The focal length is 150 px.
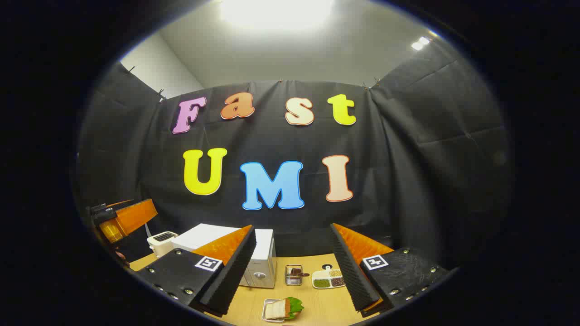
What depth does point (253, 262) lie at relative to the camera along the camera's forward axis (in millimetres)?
358

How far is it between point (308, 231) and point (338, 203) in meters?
0.25

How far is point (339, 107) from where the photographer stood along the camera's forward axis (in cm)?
88.8

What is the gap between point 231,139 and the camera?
760mm

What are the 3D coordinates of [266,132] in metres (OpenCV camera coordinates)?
(-0.136, -0.216, 0.792)

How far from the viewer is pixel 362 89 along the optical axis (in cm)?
96.7

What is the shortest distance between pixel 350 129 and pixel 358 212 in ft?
1.96

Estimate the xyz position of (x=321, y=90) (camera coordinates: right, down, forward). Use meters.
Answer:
(0.231, -0.640, 0.916)

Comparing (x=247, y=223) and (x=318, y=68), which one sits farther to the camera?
(x=318, y=68)

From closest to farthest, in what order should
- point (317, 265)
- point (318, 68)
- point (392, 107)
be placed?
point (317, 265) → point (392, 107) → point (318, 68)

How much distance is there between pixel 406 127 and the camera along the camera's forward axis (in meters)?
0.63

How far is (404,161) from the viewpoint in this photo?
0.67m

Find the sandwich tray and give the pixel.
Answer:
[266, 313]

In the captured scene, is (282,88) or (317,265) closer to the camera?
(317,265)

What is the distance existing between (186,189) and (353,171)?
1000 mm

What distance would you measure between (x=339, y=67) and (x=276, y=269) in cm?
271.1

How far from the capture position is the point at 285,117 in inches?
32.50

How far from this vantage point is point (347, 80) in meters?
1.91
